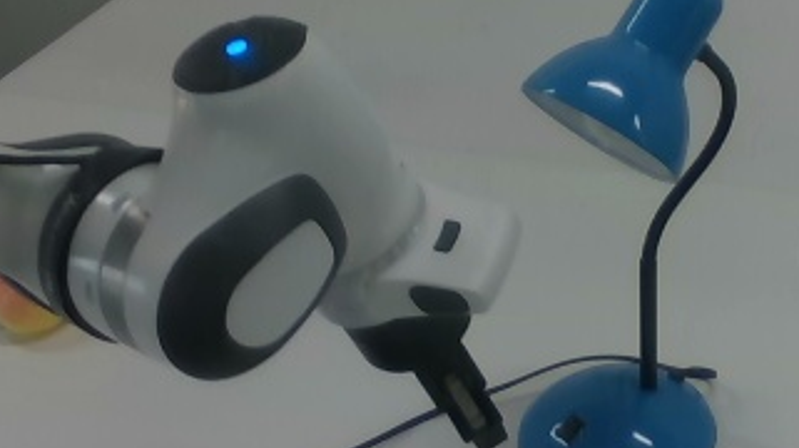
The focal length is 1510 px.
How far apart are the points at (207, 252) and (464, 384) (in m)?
0.242
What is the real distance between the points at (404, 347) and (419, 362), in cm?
1.6
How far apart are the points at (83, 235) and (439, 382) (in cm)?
23.6
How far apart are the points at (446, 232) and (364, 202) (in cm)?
5.5
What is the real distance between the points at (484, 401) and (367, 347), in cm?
8.3
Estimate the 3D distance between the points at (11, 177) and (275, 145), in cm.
13.8
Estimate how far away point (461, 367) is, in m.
0.888
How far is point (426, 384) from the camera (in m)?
0.910
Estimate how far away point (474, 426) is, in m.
0.888
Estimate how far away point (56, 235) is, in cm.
76.1
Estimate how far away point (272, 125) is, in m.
0.730
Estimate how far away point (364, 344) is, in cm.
86.8
